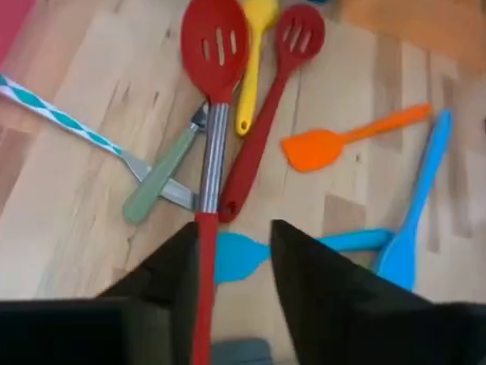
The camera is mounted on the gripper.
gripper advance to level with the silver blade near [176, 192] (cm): 17.2
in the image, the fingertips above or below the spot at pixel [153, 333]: above
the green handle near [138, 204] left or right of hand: left
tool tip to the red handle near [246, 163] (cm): 19.9
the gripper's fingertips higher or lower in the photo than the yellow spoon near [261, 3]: lower
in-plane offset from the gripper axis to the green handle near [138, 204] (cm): left 6.6; down 5.8
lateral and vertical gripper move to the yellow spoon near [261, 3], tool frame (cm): right 4.9; up 10.9
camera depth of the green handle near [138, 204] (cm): 27.2
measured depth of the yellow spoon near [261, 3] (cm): 38.3
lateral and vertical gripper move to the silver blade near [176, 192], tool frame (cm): left 3.7; down 5.5
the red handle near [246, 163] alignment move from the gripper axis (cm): right 2.3; down 3.7
